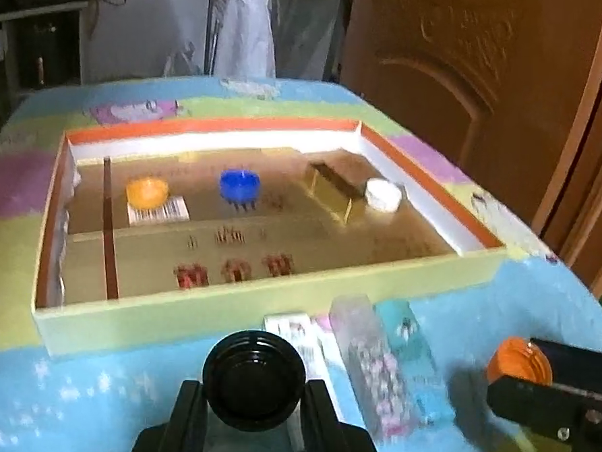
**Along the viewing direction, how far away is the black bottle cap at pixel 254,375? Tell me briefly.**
I'd estimate 0.119 metres.

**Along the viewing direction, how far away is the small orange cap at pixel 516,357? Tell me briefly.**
I'd estimate 0.156 metres.

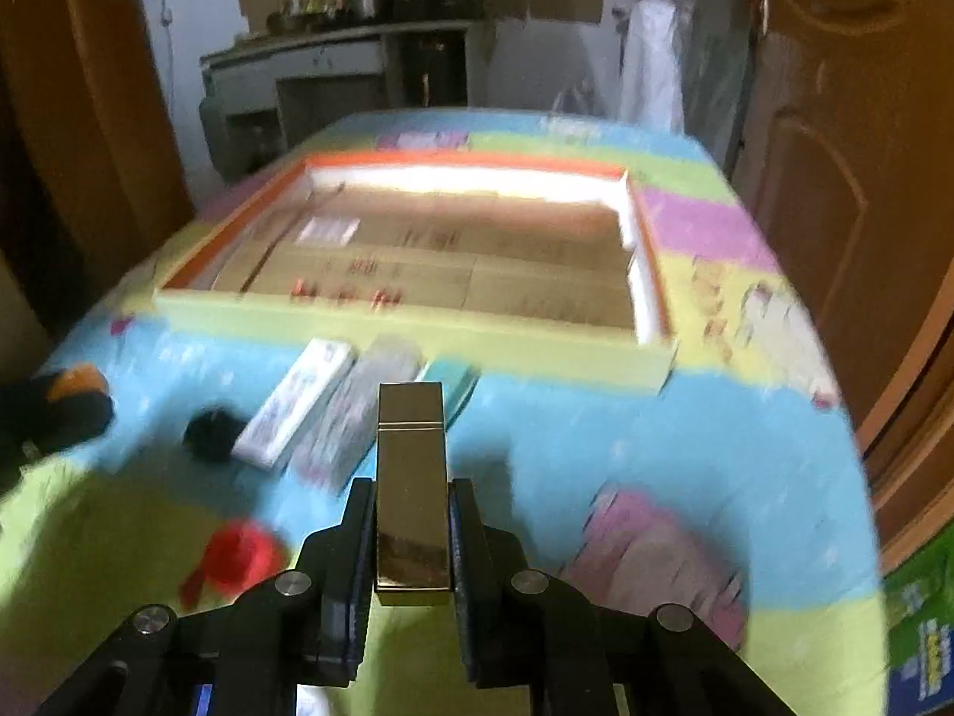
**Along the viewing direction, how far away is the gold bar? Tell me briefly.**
I'd estimate 0.113 metres.

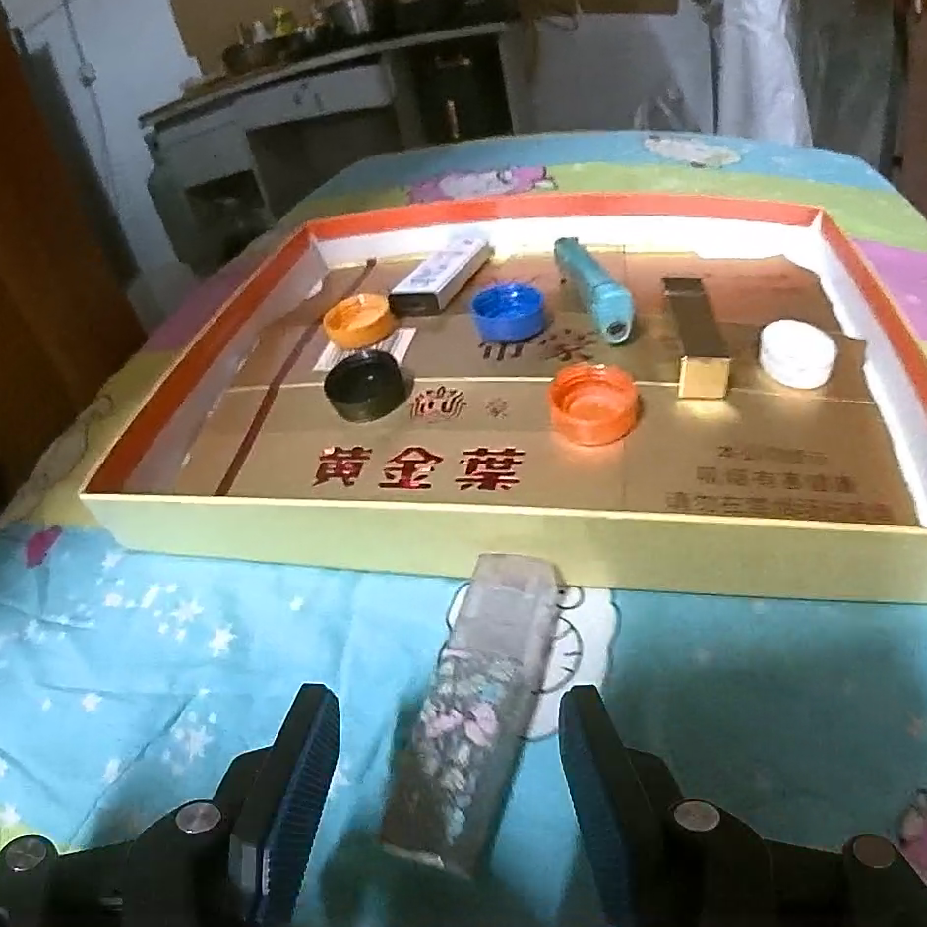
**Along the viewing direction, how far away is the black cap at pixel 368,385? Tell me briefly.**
I'd estimate 0.223 metres.

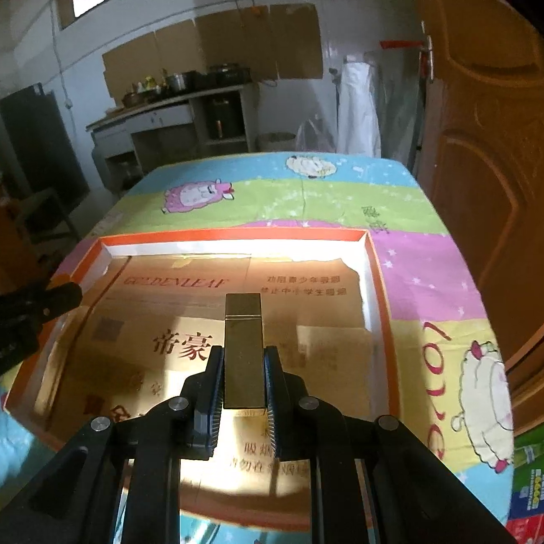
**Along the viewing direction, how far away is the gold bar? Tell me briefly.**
I'd estimate 0.115 metres.

